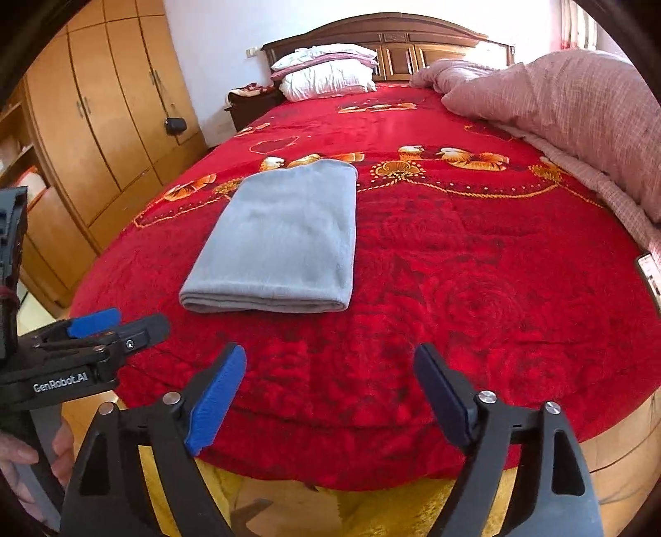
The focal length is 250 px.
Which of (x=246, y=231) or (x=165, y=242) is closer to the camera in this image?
(x=246, y=231)

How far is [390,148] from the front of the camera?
429mm

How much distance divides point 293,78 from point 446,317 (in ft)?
5.173

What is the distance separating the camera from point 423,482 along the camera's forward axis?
122 mm

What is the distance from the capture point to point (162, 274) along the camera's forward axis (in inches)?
11.02

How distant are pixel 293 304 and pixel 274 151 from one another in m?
0.485

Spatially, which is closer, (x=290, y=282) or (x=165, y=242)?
(x=290, y=282)

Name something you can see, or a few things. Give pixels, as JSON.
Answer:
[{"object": "dark wooden headboard", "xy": [393, 37]}, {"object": "wooden wardrobe", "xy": [103, 115]}]

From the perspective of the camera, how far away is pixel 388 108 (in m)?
0.743

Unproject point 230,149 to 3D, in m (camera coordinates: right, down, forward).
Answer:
(-0.325, -0.414, 0.701)

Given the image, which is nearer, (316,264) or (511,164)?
(316,264)

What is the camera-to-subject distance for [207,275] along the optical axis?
216 mm

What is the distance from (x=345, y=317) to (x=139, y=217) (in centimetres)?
56.6

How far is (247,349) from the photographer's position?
198mm

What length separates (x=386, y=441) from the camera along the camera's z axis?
5.26 inches

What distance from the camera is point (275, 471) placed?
0.137 m

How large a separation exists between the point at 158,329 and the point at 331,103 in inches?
49.98

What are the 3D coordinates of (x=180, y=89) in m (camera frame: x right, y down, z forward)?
(-1.474, -1.836, 1.643)
